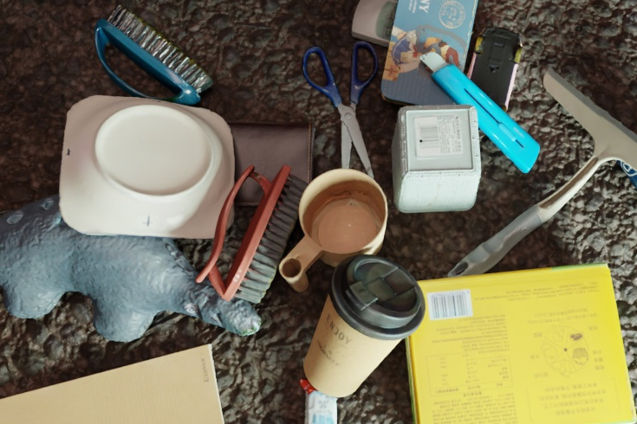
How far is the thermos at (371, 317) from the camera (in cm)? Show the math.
Edges: (385, 258), (338, 397)
Physical size across the line of sight: about 13.8 cm
Apparent size = sqrt((385 - 338)^2 + (397 - 258)^2) = 147 px
Focal length: about 800 px
Depth = focal length * physical size / apparent size = 800 * 13.8 / 147 = 75.1 cm
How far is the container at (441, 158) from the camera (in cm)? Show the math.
Edges: (436, 105), (436, 212)
Physical size across the line of sight: about 11.0 cm
Apparent size = 212 - 105 = 107 px
Depth = focal length * physical size / apparent size = 800 * 11.0 / 107 = 82.2 cm
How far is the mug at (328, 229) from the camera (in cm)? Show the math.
Edges: (371, 177), (295, 290)
Physical size across the line of sight: about 13.6 cm
Apparent size = sqrt((371 - 295)^2 + (290 - 177)^2) = 136 px
Depth = focal length * physical size / apparent size = 800 * 13.6 / 136 = 80.0 cm
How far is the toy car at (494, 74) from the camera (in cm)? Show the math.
Edges: (508, 29), (490, 98)
Physical size across the line of sight: about 8.0 cm
Apparent size = sqrt((508 - 490)^2 + (98 - 29)^2) = 71 px
Depth = focal length * physical size / apparent size = 800 * 8.0 / 71 = 90.1 cm
